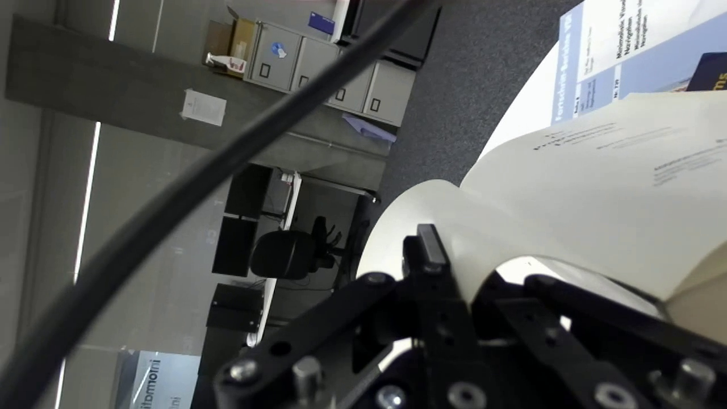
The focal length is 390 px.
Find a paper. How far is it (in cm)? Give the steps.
Pixel: (203, 108)
Edge pixels: (184, 103), (224, 112)
Size in the image = √((224 − 184)² + (112 − 103)²) = 41 px
Real size ≈ 30.7 cm
Distance from the camera = focal length × real size / size in the image = 390 × 30.7 / 41 = 292.0 cm
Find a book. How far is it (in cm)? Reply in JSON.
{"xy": [634, 43], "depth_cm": 37.5}
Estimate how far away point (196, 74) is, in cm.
299.3
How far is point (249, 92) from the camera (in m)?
3.097
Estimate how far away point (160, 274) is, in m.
3.650
